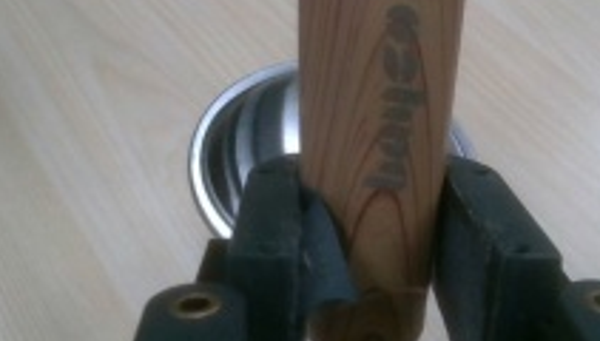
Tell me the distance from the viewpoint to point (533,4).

0.412 metres

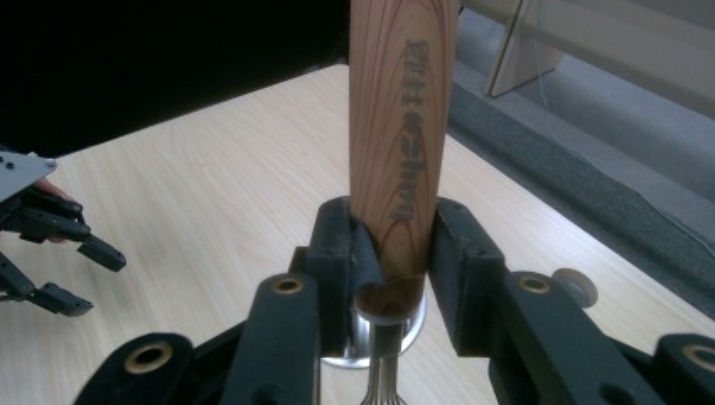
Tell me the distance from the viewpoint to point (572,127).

1.578 metres

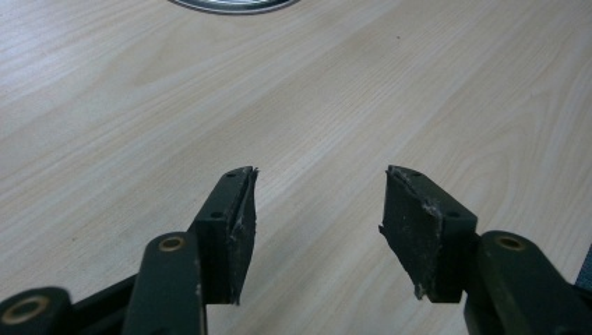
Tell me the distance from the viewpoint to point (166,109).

0.166 metres

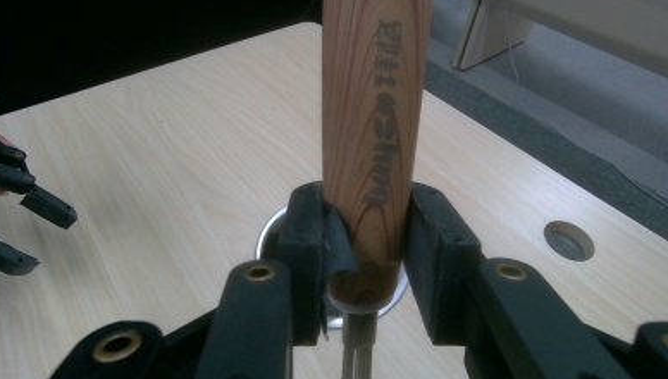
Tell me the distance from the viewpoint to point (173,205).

0.383 metres

